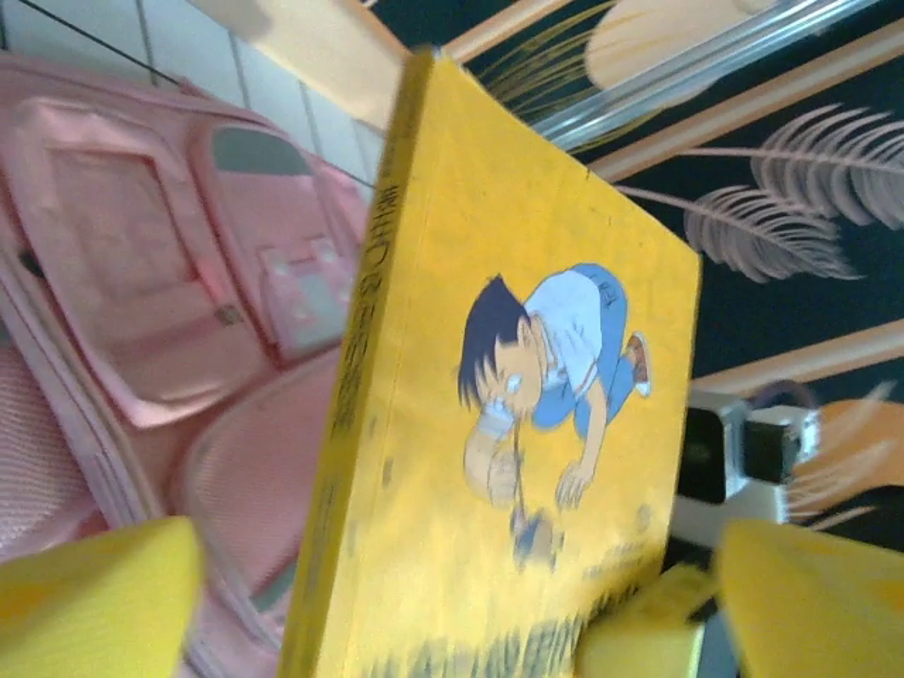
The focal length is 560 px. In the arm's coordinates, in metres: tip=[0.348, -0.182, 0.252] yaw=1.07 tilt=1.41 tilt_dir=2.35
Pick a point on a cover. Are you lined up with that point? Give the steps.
Cover: at (537, 396)
Spot straight below the gripper: left of the image
Error right in the image ≈ 0.039 m
Error up in the image ≈ 0.058 m
Image right, in the arm's axes = (cos(yaw), sin(yaw)) = (cos(1.07), sin(1.07)) = (0.480, 0.877)
Image up, in the arm's axes = (-sin(yaw), cos(yaw)) = (-0.877, 0.480)
Move = error right × image right + error up × image up = 0.039 × (0.480, 0.877) + 0.058 × (-0.877, 0.480) = (-0.032, 0.062) m
Goal = tip + move = (0.348, -0.182) + (-0.032, 0.062) = (0.316, -0.120) m
Distance to move = √((-0.032)² + 0.062²) = 0.070 m
Lined up (within 0.02 m)? 0.070 ≥ 0.02, so no
